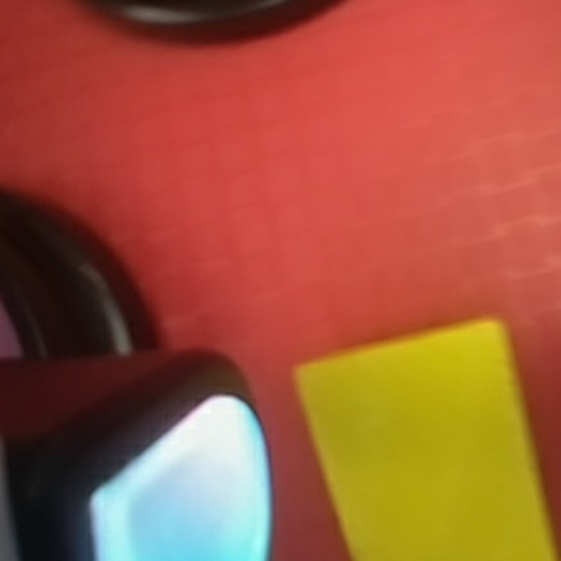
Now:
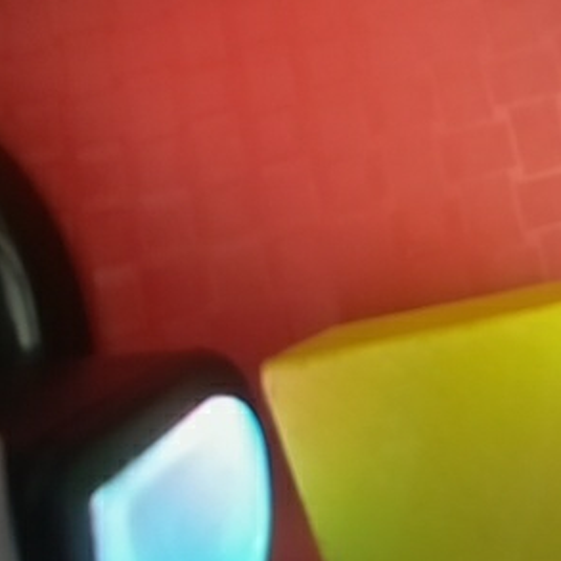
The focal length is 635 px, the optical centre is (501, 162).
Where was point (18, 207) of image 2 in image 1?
[112, 277]
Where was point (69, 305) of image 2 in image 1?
[149, 343]
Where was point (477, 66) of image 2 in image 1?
[428, 167]
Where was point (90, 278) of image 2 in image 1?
[160, 324]
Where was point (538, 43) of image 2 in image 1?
[470, 150]
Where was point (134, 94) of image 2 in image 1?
[189, 193]
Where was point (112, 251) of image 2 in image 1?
[175, 305]
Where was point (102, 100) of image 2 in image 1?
[165, 198]
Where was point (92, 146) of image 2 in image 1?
[159, 231]
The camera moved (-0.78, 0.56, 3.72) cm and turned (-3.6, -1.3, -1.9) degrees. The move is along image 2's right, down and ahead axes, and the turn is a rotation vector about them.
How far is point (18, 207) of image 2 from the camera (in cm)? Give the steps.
Match in image 1: (112, 277)
Lens distortion: too large to triangulate
Depth ≈ 7.2 cm
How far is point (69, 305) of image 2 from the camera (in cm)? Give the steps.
Match in image 1: (149, 343)
Lens distortion: too large to triangulate
Depth ≈ 7.3 cm
